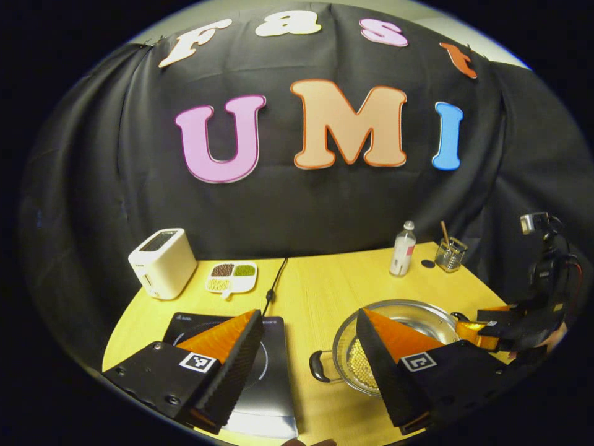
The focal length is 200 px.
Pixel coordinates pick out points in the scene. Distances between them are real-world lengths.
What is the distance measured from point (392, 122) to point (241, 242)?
2.098 ft

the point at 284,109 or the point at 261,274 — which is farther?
the point at 261,274

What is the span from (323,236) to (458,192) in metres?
0.560

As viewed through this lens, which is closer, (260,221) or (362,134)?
(362,134)

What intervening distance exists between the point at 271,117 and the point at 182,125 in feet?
0.928

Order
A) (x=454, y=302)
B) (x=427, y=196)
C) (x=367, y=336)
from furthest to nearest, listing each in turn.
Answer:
(x=427, y=196)
(x=454, y=302)
(x=367, y=336)

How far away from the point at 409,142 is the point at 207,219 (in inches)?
27.51

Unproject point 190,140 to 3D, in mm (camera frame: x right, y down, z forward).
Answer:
(-324, -279, 487)

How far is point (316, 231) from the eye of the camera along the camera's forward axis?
24.67 inches

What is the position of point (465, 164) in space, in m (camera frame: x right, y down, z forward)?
(0.634, -0.261, 0.515)

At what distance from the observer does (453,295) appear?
385mm

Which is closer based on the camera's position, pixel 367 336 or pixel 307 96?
pixel 367 336

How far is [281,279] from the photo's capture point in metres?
0.548

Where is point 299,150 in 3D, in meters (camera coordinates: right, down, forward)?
(0.005, -0.222, 0.504)

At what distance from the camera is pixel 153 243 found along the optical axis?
0.476 meters

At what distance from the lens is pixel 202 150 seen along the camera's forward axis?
1.647 feet

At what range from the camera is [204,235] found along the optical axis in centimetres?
62.7

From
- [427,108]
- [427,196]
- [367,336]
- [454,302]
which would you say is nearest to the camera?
[367,336]

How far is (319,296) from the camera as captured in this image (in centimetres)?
47.2

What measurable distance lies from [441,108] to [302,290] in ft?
2.624

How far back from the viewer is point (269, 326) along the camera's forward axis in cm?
33.8

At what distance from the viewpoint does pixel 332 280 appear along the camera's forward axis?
0.525 m

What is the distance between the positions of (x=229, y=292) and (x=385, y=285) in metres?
0.426
